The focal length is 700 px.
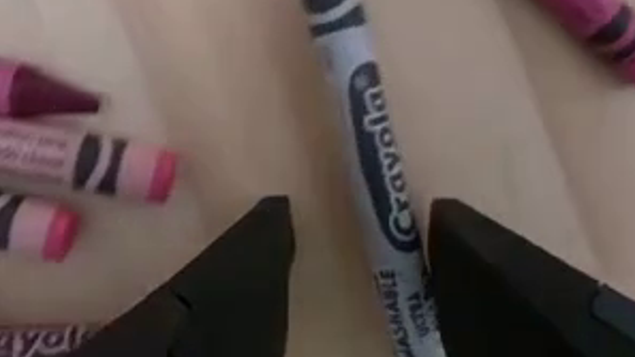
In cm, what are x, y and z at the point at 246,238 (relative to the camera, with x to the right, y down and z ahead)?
(-0.9, 0.7, 8.9)

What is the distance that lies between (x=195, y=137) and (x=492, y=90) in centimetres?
4.7

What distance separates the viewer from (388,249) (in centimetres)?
10.3

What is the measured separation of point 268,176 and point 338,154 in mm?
11

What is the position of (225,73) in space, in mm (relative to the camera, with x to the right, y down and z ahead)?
(-14, -16, 105)

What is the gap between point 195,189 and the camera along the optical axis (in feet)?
0.35

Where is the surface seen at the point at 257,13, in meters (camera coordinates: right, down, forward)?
(-0.009, -0.025, 0.104)

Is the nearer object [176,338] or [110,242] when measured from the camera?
[176,338]

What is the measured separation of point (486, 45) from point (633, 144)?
1.13 inches

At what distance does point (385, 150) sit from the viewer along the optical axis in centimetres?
10.1

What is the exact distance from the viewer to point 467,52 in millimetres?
107

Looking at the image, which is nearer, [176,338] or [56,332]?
[176,338]

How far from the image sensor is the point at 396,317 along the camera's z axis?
10.5 centimetres

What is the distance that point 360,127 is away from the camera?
10.0 centimetres

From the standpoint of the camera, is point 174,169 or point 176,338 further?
point 174,169

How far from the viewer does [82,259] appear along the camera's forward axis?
105 mm

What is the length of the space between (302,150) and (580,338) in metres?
0.05

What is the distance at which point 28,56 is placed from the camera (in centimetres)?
10.2

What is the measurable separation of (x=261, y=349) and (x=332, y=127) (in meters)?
0.04

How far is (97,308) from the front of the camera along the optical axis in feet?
0.35

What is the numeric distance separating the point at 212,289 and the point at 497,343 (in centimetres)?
3.4
